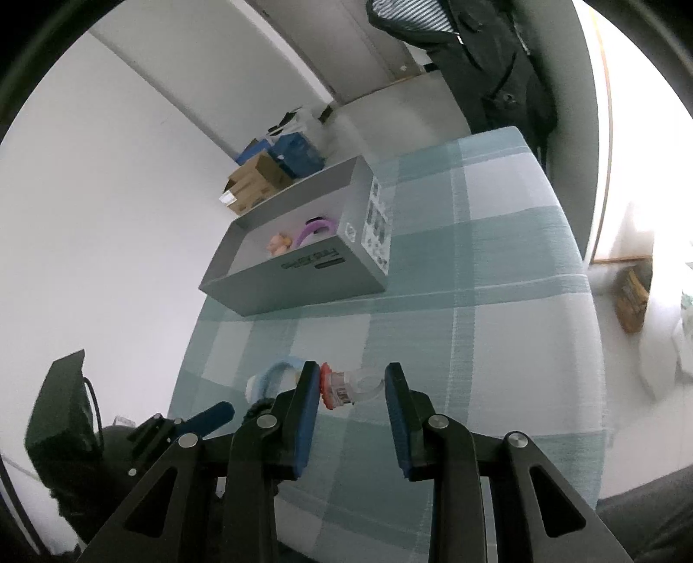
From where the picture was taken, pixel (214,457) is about 63 mm away.
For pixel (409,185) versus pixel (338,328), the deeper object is pixel (409,185).
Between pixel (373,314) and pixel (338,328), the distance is 30 mm.
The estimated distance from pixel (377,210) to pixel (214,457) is 194 mm.
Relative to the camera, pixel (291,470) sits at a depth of 63 mm.
